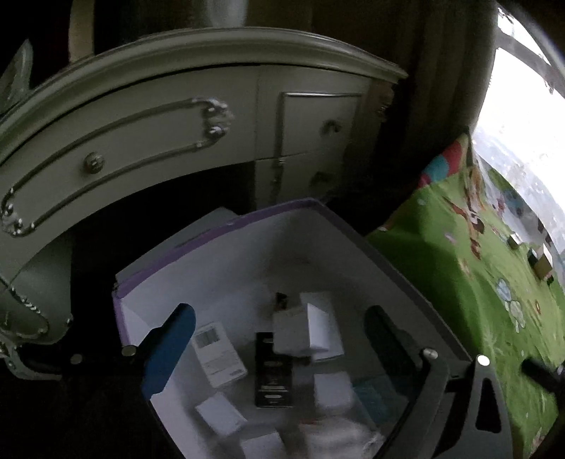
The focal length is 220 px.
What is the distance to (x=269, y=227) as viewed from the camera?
0.817 feet

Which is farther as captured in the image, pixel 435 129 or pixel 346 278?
pixel 435 129

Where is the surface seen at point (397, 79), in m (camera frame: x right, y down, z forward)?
(0.256, -0.354, 0.317)

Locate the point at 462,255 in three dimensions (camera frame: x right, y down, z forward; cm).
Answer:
(21.7, 1.4, 19.0)

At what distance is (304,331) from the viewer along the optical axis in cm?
18.6

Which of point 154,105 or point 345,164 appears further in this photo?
point 345,164

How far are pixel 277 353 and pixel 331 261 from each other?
12.5cm

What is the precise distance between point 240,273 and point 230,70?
0.830 ft

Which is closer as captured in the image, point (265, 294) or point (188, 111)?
point (188, 111)

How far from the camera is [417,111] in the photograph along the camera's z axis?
0.349 meters

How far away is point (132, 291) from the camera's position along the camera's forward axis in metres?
0.169

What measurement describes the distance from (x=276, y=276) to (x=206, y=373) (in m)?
0.159

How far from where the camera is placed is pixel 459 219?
0.788 ft

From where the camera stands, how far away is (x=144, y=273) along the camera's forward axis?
0.178 m

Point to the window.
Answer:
(523,117)

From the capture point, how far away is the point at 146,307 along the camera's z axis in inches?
7.54

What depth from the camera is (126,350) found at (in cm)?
6.5

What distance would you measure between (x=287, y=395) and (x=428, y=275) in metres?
0.187
